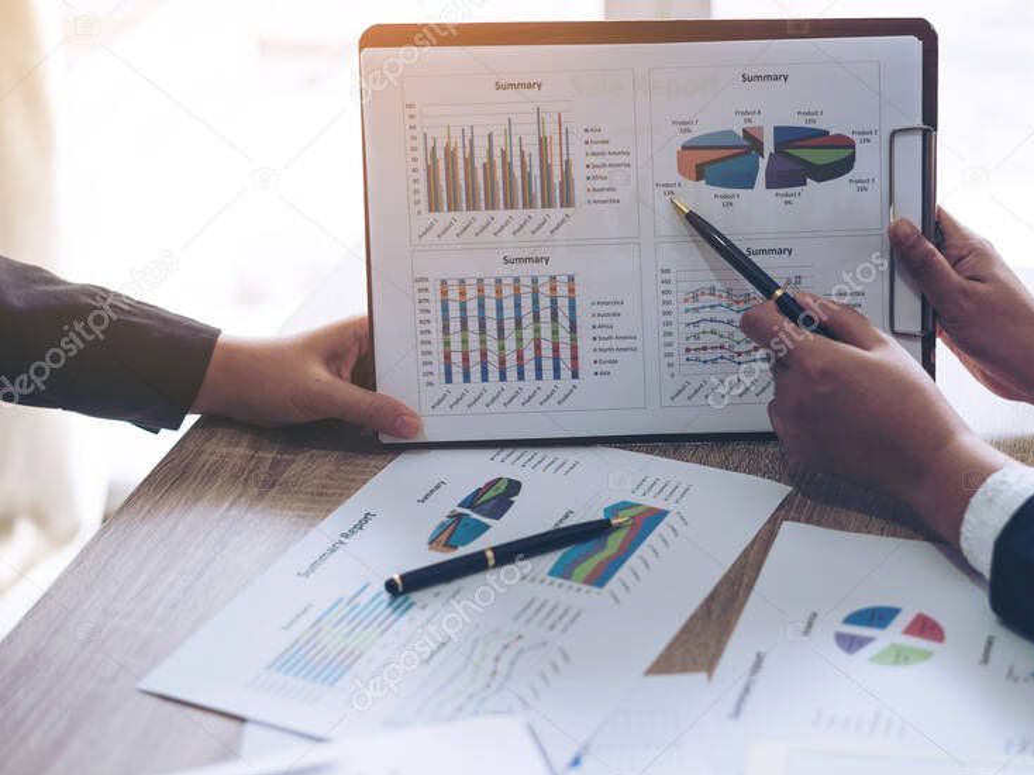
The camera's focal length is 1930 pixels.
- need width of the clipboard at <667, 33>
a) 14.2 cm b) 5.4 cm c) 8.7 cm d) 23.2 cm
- d)
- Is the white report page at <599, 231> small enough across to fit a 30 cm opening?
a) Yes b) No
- a)
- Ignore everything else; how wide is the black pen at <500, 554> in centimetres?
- 1.0 cm
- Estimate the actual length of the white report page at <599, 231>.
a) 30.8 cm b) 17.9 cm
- a)
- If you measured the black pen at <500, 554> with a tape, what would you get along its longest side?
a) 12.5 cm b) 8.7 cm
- a)
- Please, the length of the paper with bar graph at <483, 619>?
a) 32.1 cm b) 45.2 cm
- a)
